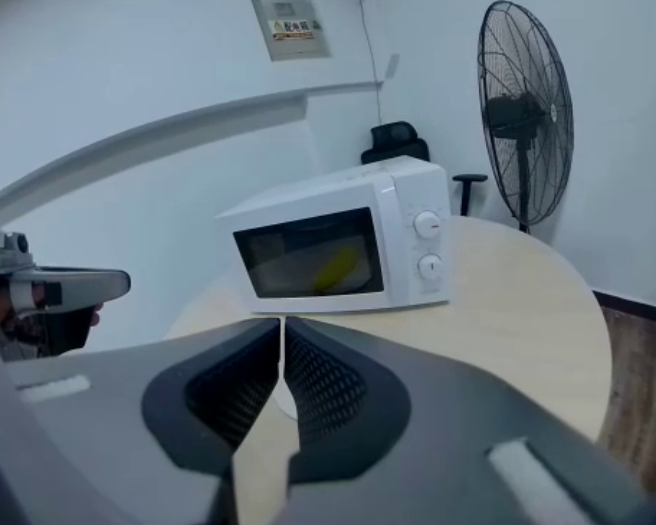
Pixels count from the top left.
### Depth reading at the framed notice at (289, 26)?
Around 84.6 cm.

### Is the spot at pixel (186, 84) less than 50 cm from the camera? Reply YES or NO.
NO.

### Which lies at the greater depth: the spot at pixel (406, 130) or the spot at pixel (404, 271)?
The spot at pixel (406, 130).

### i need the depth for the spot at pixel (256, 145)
Around 111.5 cm.

